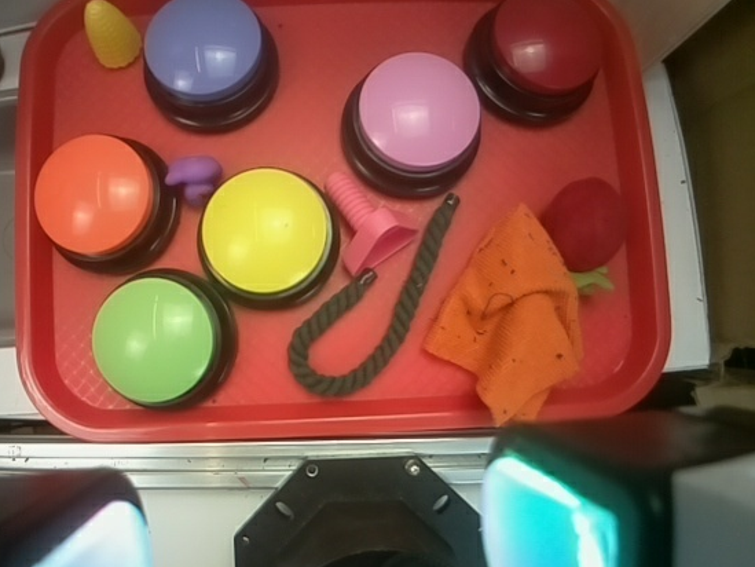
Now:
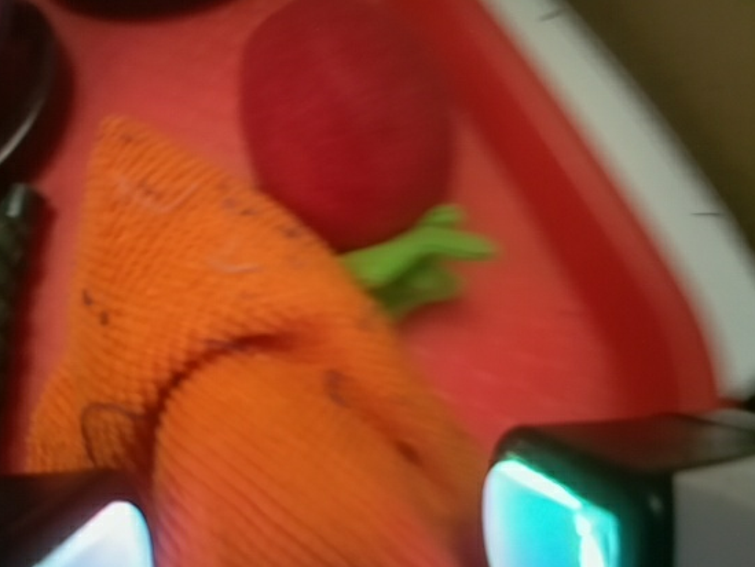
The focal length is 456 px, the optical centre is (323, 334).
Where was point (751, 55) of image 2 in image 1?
[749, 251]
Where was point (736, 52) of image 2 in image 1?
[745, 246]
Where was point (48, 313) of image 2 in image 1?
[449, 246]
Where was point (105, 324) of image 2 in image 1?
[503, 271]
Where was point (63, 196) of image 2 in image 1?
[463, 200]
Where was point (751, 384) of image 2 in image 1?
[681, 371]
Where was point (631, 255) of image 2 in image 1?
[656, 307]
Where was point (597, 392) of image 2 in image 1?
[622, 347]
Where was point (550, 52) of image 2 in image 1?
[675, 203]
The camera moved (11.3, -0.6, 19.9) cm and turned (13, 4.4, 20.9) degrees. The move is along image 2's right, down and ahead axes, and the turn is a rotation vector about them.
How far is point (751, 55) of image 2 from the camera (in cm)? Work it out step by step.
In image 1: (749, 251)
Lens distortion: too large to triangulate
Depth by eye ≈ 10.5 cm
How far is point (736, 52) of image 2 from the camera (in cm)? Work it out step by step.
In image 1: (745, 246)
Lens distortion: too large to triangulate
Depth by eye ≈ 10.8 cm
